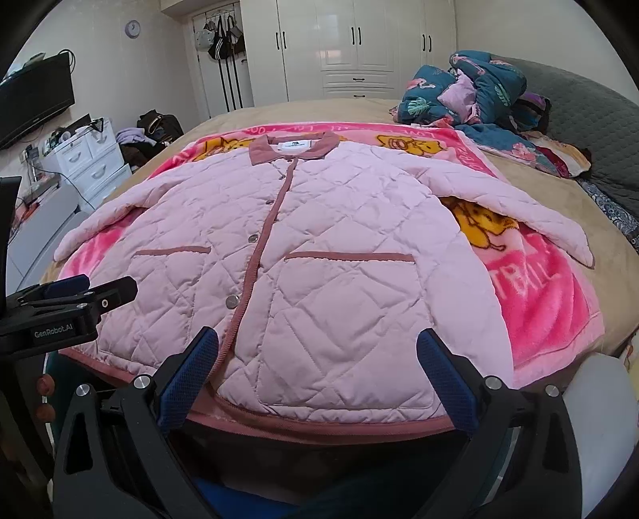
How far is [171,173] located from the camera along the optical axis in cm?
51.5

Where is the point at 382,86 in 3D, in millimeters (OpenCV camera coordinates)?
(705, -1941, 2131)

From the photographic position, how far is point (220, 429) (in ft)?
0.57

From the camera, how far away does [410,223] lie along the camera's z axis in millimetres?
298

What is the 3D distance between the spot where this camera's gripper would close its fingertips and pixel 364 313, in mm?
86

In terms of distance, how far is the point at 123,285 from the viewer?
0.424 feet

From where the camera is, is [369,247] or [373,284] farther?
[369,247]

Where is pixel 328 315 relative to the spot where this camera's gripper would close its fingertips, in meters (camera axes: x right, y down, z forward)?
(0.007, 0.009, 0.079)

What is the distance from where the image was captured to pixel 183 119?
2414 mm

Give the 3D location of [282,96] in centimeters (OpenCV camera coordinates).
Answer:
(-40.4, -183.7, 224.0)

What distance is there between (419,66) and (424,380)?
302.4 centimetres

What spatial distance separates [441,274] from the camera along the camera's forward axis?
229 millimetres

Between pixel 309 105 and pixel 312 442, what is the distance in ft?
5.27

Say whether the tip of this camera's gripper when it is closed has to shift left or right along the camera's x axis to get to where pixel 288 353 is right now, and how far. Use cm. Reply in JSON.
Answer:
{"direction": "left", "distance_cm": 2.6}

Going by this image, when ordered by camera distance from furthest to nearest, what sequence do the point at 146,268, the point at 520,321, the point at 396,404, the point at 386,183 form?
1. the point at 386,183
2. the point at 146,268
3. the point at 520,321
4. the point at 396,404

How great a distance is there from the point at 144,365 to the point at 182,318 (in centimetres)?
7.3

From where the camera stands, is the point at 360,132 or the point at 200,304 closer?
the point at 200,304

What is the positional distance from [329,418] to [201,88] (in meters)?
3.84

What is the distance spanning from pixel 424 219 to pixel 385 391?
227 millimetres

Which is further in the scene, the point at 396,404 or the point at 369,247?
the point at 369,247

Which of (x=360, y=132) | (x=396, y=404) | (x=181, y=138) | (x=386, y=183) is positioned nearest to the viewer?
(x=396, y=404)

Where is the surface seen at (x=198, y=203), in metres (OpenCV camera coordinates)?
(-0.221, -0.109, 0.402)

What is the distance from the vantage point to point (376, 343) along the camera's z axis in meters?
0.19

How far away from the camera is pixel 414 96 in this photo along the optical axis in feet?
2.67

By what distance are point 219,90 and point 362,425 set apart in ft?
12.27

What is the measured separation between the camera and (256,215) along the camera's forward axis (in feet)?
1.14

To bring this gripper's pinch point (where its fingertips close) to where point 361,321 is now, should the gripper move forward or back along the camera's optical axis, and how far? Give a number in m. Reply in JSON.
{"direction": "forward", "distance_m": 0.071}
